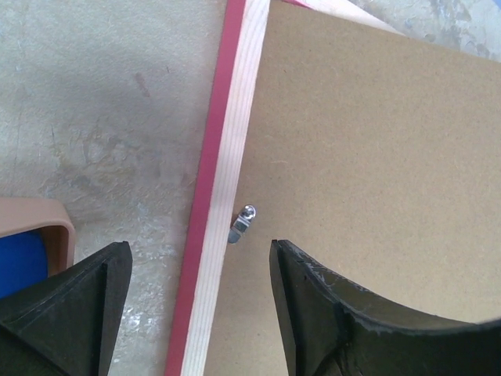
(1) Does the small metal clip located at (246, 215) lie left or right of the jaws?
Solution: right
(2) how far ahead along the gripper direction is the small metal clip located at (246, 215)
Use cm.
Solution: approximately 3.7 centimeters
